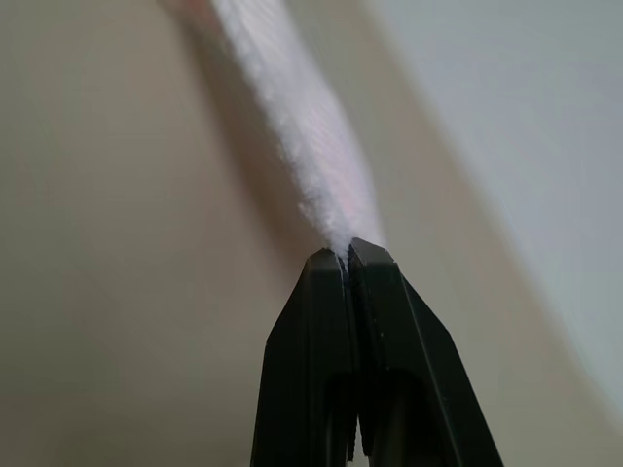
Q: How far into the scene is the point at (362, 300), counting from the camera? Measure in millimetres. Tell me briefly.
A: From where the picture was taken, the point at (362, 300) is about 69 mm away.
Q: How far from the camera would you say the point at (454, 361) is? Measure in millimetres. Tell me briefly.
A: Relative to the camera, the point at (454, 361) sits at a depth of 63 mm.
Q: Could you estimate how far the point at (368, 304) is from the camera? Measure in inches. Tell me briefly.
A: In this image, the depth of the point at (368, 304) is roughly 2.7 in.
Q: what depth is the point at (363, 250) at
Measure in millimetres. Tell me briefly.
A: The depth of the point at (363, 250) is 84 mm.
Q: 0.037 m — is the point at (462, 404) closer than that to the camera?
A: no
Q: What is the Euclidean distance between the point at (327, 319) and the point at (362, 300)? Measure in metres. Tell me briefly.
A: Measured in 3D, the distance from the point at (327, 319) to the point at (362, 300) is 0.008 m.
